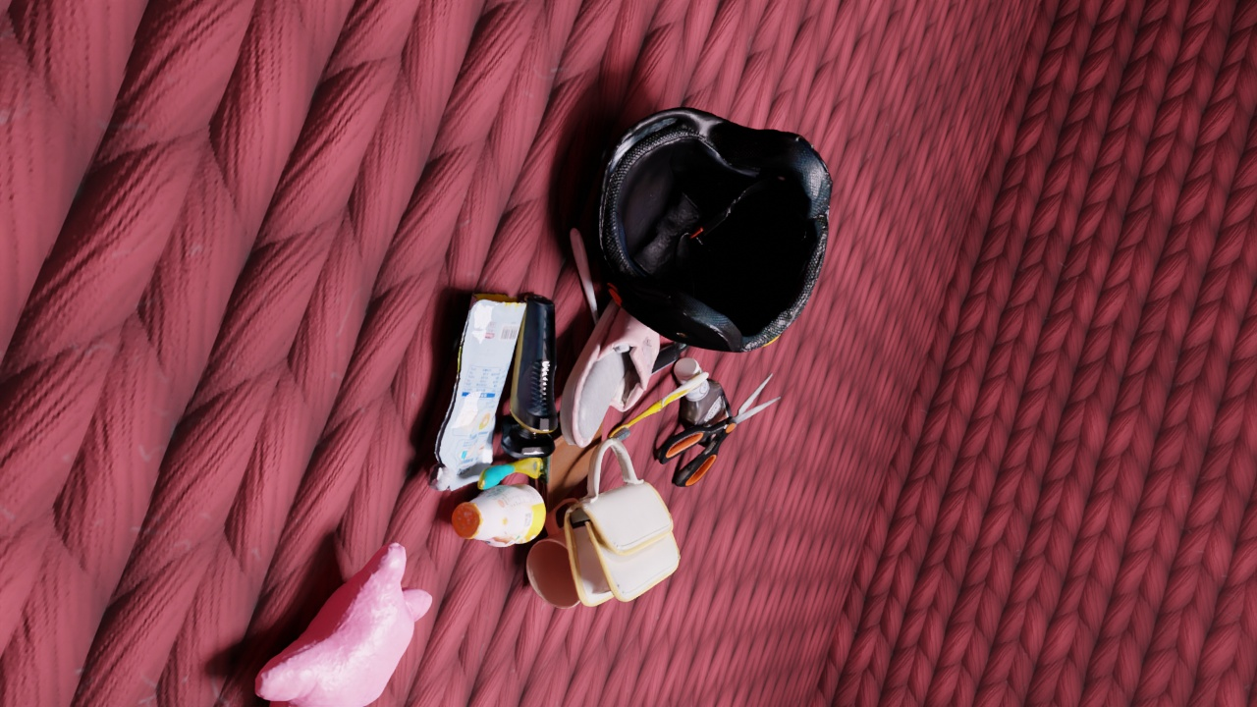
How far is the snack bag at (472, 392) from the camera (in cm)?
85.2
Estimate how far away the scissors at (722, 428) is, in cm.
134.1
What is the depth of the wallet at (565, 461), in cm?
104.7
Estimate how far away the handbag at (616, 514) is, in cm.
104.6
